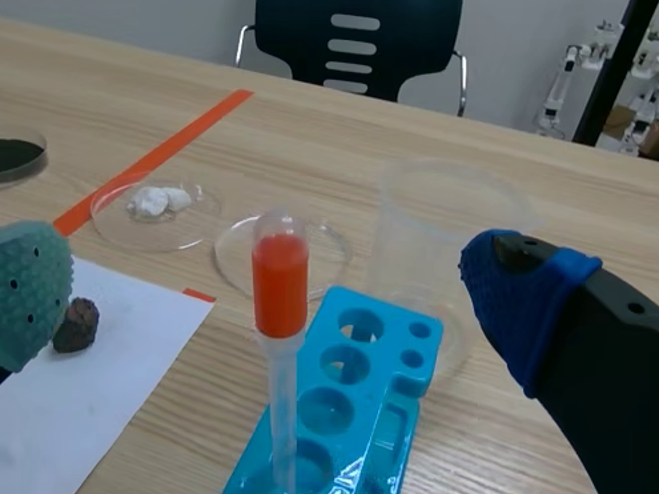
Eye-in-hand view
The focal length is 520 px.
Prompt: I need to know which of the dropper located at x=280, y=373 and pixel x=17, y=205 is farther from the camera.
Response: Pixel x=17, y=205

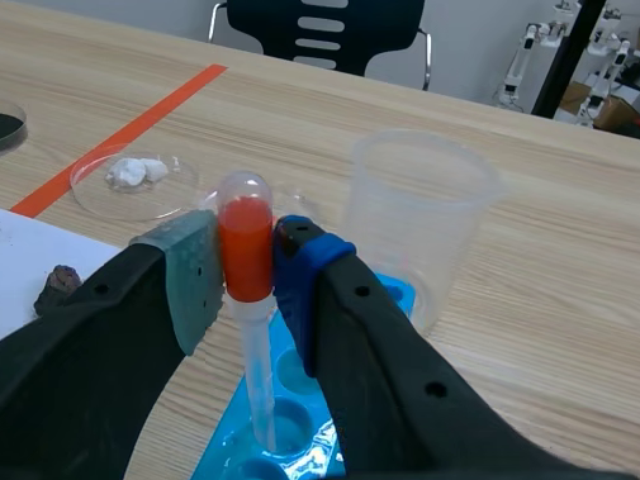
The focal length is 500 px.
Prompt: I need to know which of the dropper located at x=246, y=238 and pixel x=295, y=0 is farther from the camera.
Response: Pixel x=295, y=0

